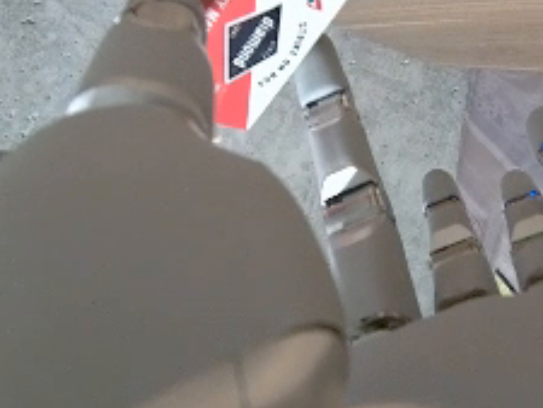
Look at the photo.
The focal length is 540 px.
point (464,194) or point (358,6) farther away: point (464,194)
point (517,114) or point (368,83) farther away: point (368,83)
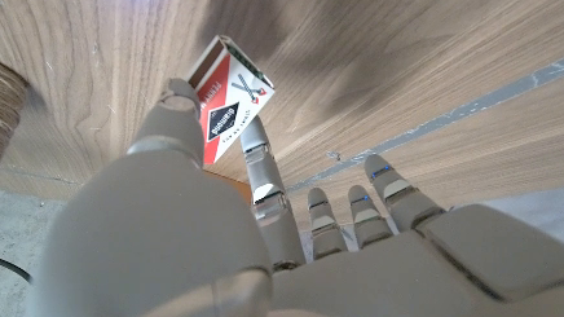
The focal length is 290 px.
the match box at pixel (225,102) or point (177,42) farther away: point (177,42)
point (546,102) or point (0,249) farther away: point (0,249)
